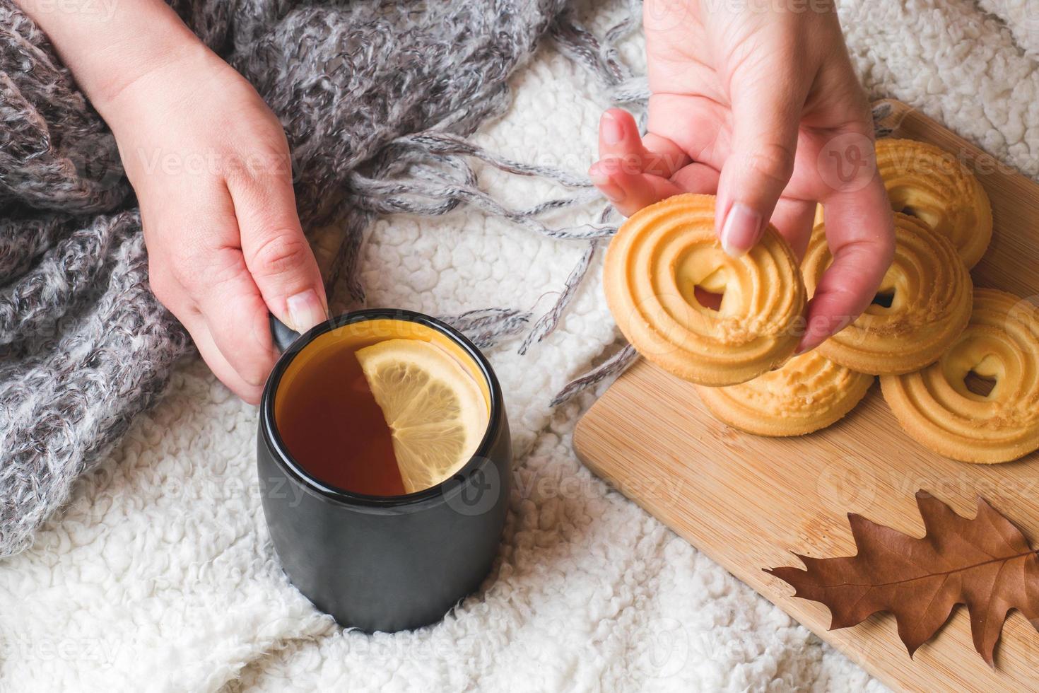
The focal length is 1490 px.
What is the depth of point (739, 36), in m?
0.527
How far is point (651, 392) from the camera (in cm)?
60.2
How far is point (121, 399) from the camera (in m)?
0.574
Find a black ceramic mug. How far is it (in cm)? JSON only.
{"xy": [384, 531], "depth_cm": 49.7}
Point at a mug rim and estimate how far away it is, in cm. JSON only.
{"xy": [370, 498], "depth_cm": 48.6}
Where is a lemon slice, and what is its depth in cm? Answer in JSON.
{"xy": [425, 409], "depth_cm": 52.1}
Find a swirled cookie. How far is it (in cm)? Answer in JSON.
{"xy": [700, 269], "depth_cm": 51.5}
